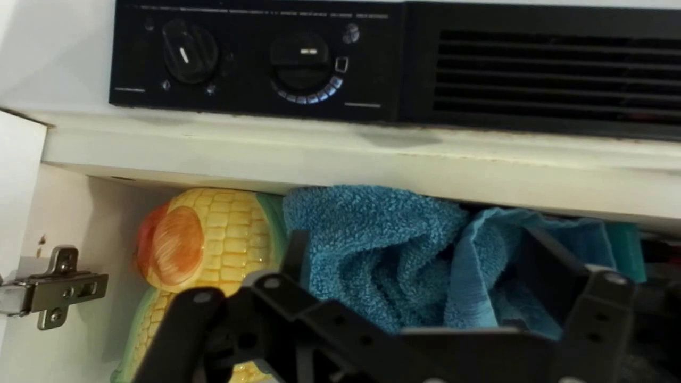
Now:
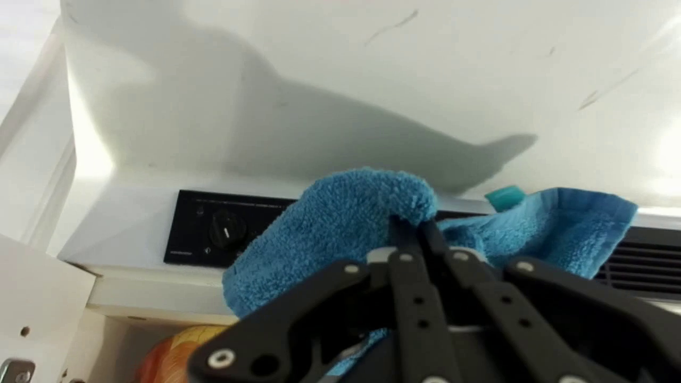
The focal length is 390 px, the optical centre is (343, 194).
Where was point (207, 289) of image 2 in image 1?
[186, 143]
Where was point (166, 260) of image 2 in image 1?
[113, 102]
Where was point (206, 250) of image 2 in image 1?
[164, 85]
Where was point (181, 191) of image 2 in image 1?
out of view
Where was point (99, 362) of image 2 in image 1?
[94, 226]
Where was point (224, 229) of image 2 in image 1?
[180, 49]
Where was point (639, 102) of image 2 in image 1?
out of view
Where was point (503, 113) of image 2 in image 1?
out of view
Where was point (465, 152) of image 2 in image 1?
out of view
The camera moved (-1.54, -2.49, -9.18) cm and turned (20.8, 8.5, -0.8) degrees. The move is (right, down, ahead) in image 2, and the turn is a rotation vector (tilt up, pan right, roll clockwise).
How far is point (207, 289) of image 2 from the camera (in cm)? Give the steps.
In image 1: (186, 143)
Lens distortion: small
Without the rotation = (186, 143) rotated by (-20.8, -8.5, 0.8) degrees = (109, 286)
Shift in x = 109 - 207 = -98 px
Pixels from centre = 109 - 343 = -234 px
Depth = (focal length · move right - pixels from centre · move ahead) / shift = (390 · (-1.54) - (-234) · (-9.18)) / (-98) = (-600.6 - 2148.12) / (-98) = -2748.72 / (-98) = 28.0 cm
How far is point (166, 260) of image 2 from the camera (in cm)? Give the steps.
In image 1: (113, 102)
Lens distortion: small
Without the rotation = (113, 102) rotated by (-20.8, -8.5, 0.8) degrees = (33, 240)
Shift in x = 33 - 166 = -133 px
Pixels from centre = 33 - 343 = -310 px
Depth = (focal length · move right - pixels from centre · move ahead) / shift = (390 · (-1.54) - (-310) · (-9.18)) / (-133) = (-600.6 - 2845.8) / (-133) = -3446.4 / (-133) = 25.9 cm
